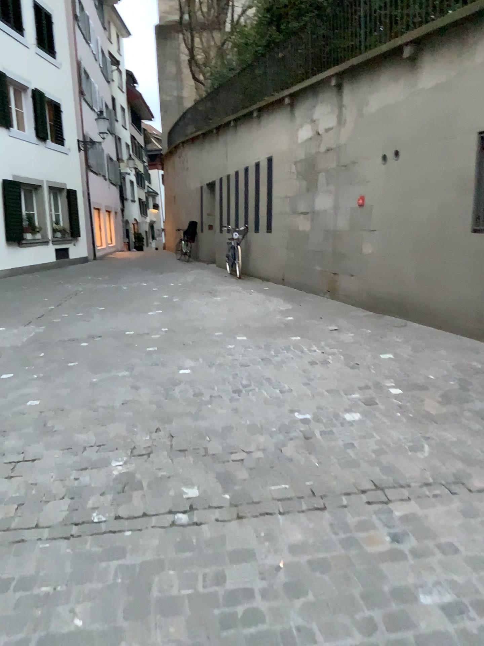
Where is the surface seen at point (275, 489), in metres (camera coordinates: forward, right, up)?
(2.50, 0.16, -0.81)

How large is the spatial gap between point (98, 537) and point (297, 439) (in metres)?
1.27

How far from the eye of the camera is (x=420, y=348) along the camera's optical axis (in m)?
4.92

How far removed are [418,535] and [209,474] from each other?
1.05 metres

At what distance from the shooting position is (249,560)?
198 cm

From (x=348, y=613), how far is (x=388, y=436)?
4.70ft

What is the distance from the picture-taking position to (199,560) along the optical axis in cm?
200

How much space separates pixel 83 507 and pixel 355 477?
128 cm

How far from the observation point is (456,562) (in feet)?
6.22

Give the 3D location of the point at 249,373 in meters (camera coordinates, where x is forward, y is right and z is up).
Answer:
(4.39, 0.07, -0.47)

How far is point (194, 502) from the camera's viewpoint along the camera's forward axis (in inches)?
95.4

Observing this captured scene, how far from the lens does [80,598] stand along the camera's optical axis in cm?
183

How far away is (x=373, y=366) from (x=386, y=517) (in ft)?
7.57

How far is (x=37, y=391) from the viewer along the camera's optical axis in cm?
420

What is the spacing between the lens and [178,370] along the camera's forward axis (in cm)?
456

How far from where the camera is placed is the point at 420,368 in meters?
4.28

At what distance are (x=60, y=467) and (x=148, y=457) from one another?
470mm

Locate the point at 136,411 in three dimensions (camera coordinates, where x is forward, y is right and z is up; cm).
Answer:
(365, -72, -65)
